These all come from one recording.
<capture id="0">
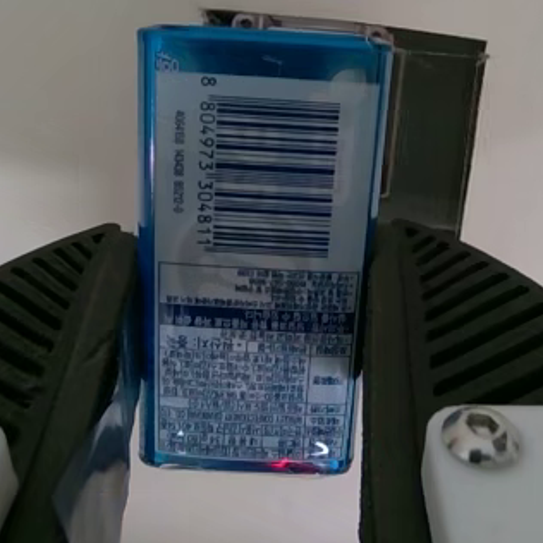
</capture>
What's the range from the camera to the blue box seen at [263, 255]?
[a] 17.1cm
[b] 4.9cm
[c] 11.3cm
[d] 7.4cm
[c]
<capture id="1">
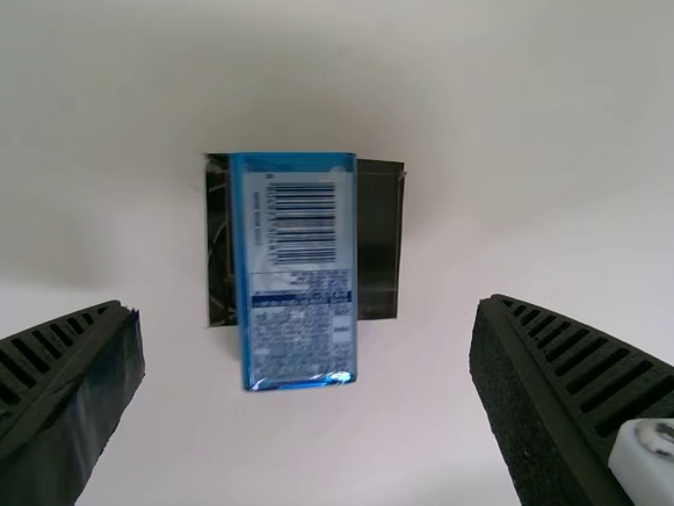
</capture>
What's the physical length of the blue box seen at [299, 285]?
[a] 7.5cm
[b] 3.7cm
[a]
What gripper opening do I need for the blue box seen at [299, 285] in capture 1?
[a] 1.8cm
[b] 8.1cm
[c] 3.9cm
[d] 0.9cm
[c]
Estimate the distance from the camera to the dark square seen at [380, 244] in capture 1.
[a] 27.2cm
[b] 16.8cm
[b]
